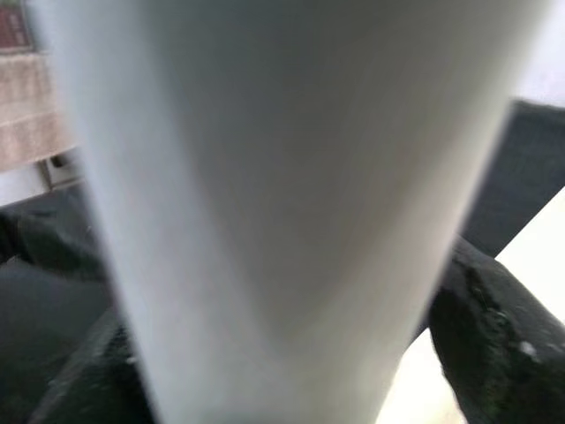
1. Is point x=145, y=189 nearer the camera than point x=29, y=151 is?
yep
2. which is nearer, point x=20, y=107 or the tube at x=282, y=177
tube at x=282, y=177
3. distance camera point x=116, y=374
Give it in inches.
2.4
